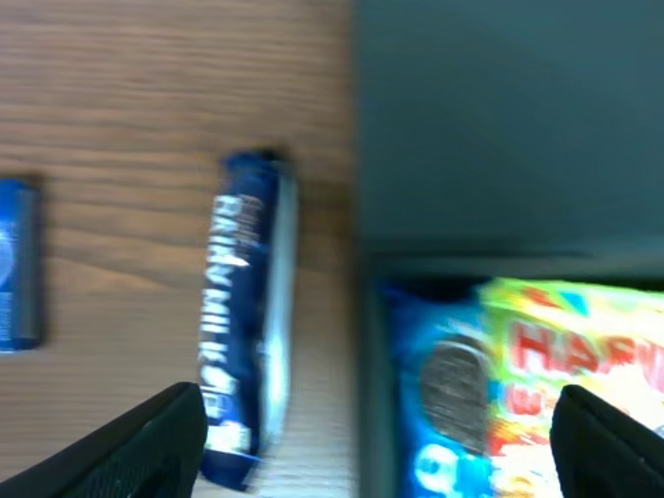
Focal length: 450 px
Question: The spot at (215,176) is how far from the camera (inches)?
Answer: 9.2 inches.

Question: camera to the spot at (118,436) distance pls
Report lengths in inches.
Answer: 2.9 inches.

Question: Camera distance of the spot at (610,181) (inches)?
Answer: 6.3 inches.

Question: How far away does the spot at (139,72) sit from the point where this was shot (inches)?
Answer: 9.7 inches.

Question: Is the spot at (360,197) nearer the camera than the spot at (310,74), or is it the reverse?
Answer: The spot at (360,197).

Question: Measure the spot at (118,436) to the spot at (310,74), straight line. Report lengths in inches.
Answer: 8.3 inches.

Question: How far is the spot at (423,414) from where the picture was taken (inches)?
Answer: 6.6 inches.

